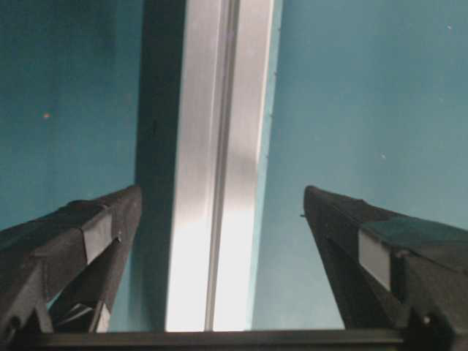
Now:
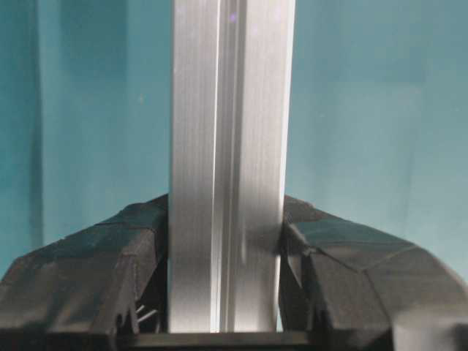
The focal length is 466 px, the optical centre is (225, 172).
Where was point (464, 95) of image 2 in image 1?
out of view
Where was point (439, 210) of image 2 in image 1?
out of view
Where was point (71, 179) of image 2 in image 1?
out of view
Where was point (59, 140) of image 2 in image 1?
out of view
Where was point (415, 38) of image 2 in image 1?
out of view
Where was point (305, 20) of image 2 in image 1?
out of view
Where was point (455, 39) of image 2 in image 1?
out of view
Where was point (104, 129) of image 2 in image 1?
out of view
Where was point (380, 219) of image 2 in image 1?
out of view
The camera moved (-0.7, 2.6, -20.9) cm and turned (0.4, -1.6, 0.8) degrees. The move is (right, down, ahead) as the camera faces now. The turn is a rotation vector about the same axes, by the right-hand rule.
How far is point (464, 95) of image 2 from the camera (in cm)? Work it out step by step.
Match in image 1: out of view, so can't triangulate
Estimated depth ~ 40.6 cm
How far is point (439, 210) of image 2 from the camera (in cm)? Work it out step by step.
Match in image 1: out of view, so can't triangulate
Estimated depth ~ 42.5 cm
